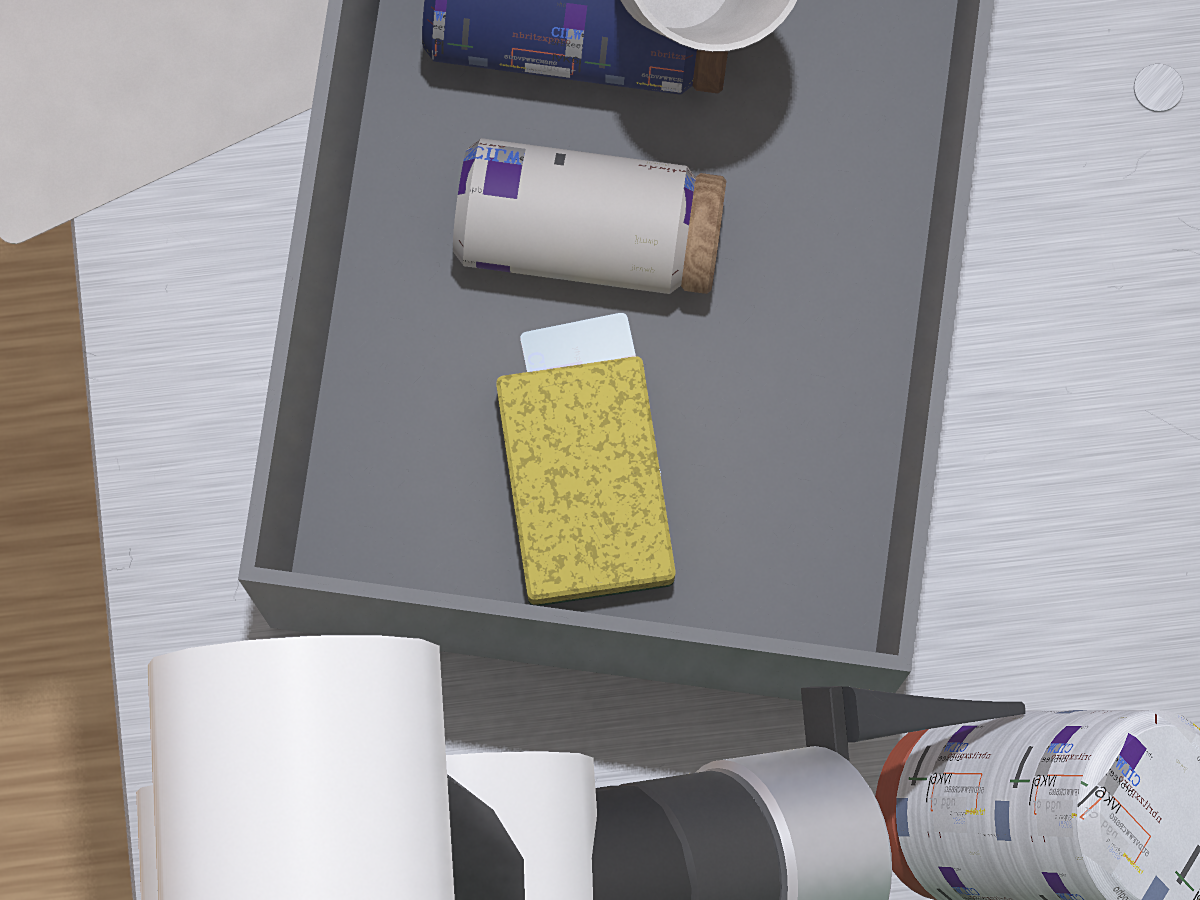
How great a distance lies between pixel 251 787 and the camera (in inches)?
44.74

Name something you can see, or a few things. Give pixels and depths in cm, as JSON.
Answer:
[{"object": "jar", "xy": [587, 217], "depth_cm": 176.8}]

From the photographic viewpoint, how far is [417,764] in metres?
1.158

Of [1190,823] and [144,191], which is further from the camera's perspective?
[144,191]

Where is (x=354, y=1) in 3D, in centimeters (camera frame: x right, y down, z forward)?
(-11.5, -21.0, 173.0)

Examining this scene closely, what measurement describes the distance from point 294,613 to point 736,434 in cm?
24.2

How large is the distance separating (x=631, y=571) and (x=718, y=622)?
0.182ft

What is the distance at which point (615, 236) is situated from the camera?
176.9 centimetres

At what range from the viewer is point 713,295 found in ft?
5.989

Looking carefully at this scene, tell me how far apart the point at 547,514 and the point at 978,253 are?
25.6 cm

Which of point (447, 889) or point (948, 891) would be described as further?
point (948, 891)

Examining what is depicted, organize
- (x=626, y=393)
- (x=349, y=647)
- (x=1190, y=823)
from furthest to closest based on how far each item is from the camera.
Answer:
(x=626, y=393)
(x=1190, y=823)
(x=349, y=647)

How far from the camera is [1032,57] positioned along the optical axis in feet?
6.074

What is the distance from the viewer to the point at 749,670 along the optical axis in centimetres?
170.2

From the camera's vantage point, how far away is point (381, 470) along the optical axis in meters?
1.810

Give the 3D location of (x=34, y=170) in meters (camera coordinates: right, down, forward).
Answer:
(-0.282, -0.139, 1.839)

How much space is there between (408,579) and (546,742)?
0.104 meters

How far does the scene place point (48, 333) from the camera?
278.1cm
